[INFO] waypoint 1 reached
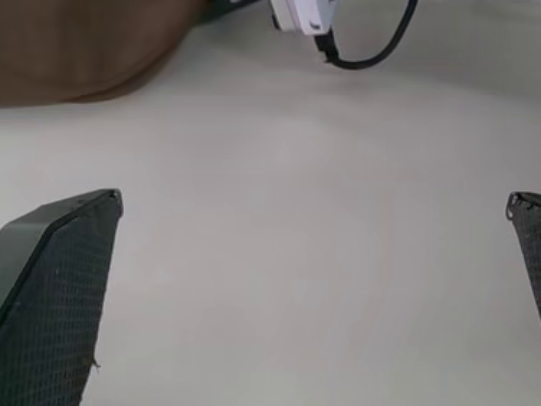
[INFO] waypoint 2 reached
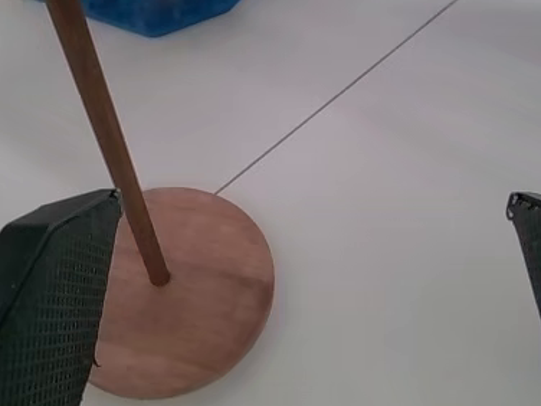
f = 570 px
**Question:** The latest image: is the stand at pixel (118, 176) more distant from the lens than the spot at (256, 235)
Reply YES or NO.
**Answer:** NO

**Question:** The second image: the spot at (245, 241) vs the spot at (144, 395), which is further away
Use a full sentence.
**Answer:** Of the spot at (245, 241) and the spot at (144, 395), the more remote from the camera is the spot at (245, 241).

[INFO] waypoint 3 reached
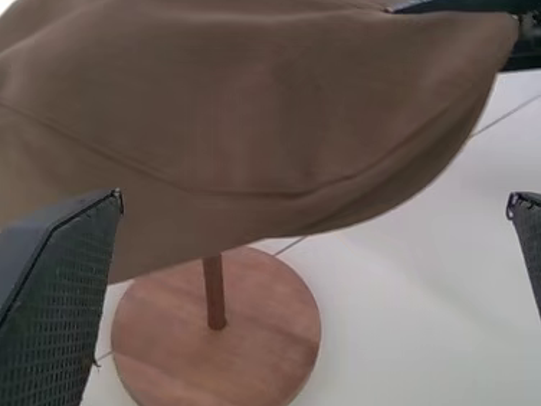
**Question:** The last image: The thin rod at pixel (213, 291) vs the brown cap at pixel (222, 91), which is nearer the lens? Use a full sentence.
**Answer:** The nearer to the camera, of the thin rod at pixel (213, 291) and the brown cap at pixel (222, 91), is the brown cap.

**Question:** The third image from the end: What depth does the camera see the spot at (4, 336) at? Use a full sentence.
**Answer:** The range from the camera to the spot at (4, 336) is 6.3 cm.

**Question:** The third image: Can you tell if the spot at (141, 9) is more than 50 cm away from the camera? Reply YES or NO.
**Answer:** NO

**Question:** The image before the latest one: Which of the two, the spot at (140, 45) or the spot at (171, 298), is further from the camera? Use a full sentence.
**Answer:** Comparing the spot at (140, 45) with the spot at (171, 298), the object at greater depth is the spot at (140, 45).

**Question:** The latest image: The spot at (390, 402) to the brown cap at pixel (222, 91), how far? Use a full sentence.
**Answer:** The spot at (390, 402) and the brown cap at pixel (222, 91) sit about 25.6 cm from each other.

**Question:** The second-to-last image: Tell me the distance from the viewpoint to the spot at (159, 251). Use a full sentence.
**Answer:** From where the picture was taken, the spot at (159, 251) is about 33.5 cm away.

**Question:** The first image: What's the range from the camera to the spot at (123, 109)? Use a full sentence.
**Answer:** The range from the camera to the spot at (123, 109) is 35.0 cm.

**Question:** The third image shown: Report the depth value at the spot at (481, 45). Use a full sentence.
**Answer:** Relative to the camera, the spot at (481, 45) sits at a depth of 18.6 cm.

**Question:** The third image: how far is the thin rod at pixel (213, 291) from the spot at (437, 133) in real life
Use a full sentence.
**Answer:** Measured point to point, the spot at (437, 133) and the thin rod at pixel (213, 291) are 22.0 cm apart.

